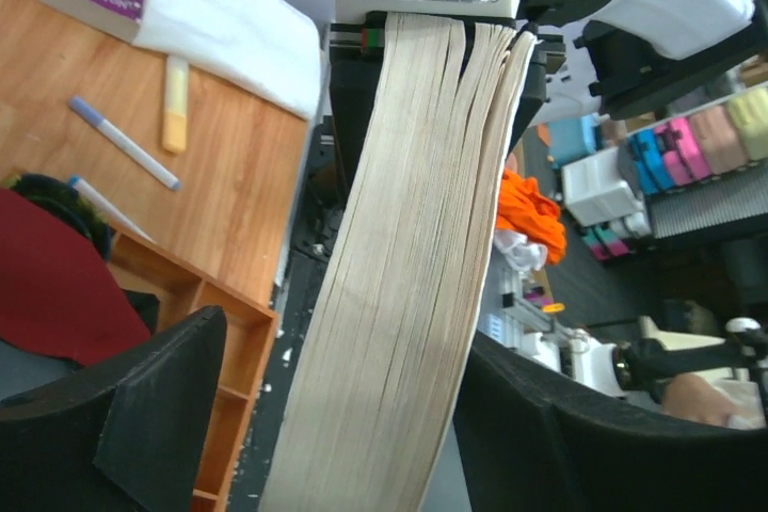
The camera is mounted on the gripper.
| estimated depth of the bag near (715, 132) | 329.4 centimetres. |
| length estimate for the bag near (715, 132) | 47.5 centimetres. |
